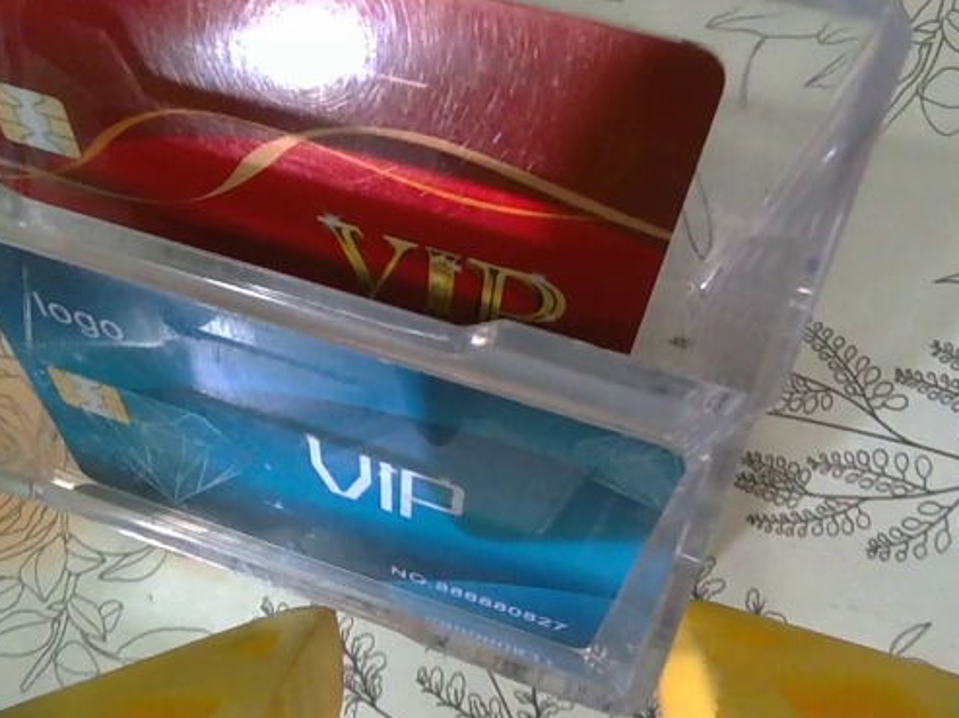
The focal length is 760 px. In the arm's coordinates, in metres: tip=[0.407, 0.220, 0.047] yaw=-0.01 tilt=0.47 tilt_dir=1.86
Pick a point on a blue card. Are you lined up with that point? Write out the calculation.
Blue card: pixel (350, 472)
Going straight down, the gripper lands at: (526, 573)
Error right in the image ≈ -0.017 m
Error up in the image ≈ 0.021 m
Image right, in the arm's axes = (cos(yaw), sin(yaw)) = (cos(-0.01), sin(-0.01)) = (1.000, -0.010)
Image up, in the arm's axes = (-sin(yaw), cos(yaw)) = (0.010, 1.000)
Move = error right × image right + error up × image up = -0.017 × (1.000, -0.010) + 0.021 × (0.010, 1.000) = (-0.017, 0.021) m
New position = tip + move = (0.407, 0.220) + (-0.017, 0.021) = (0.390, 0.241) m
Distance to move = √((-0.017)² + 0.021²) = 0.027 m
Lined up (within 0.02 m)? 0.027 ≥ 0.02, so no
